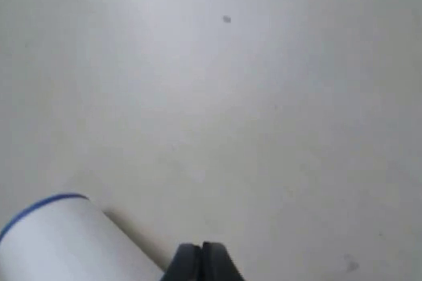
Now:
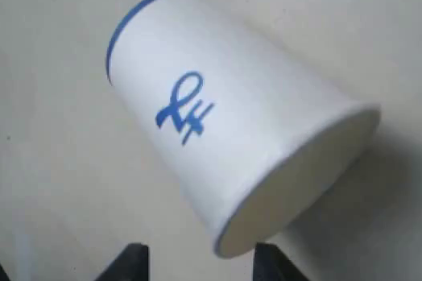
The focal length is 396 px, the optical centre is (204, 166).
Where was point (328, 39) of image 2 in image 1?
[196, 198]
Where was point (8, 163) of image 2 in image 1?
out of view
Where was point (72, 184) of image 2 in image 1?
out of view
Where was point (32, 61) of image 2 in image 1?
out of view
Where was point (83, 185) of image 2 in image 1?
out of view
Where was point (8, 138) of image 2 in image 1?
out of view
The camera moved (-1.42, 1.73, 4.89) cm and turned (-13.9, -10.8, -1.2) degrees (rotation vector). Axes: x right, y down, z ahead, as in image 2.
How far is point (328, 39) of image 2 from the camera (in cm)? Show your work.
Same point in image 1: (196, 198)
Lens distortion: small
Corrected for the turn = (196, 198) rotated by (13.9, 10.8, 1.2) degrees = (272, 101)
Disparity in y = 101 - 39 = 62 px
Pixels from centre = 101 - 166 = -65 px
Depth = (focal length * move down - pixels from centre * move ahead) / disparity = (396 * 1.73 - (-65) * 4.89) / 62 = (685.08 - (-317.85)) / 62 = 1002.93 / 62 = 16.2 cm
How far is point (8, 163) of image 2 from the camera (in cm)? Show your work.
Same point in image 1: out of view, so can't triangulate
Estimated depth ~ 30.4 cm
